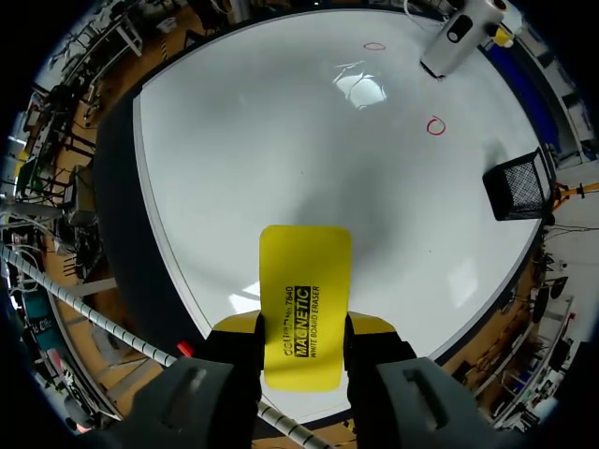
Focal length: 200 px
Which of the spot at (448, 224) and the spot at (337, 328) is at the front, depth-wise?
the spot at (337, 328)
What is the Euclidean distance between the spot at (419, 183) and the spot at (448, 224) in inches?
2.3 in
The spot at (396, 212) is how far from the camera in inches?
7.2 in
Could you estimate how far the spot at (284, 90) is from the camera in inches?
7.3 in
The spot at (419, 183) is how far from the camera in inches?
7.2 in
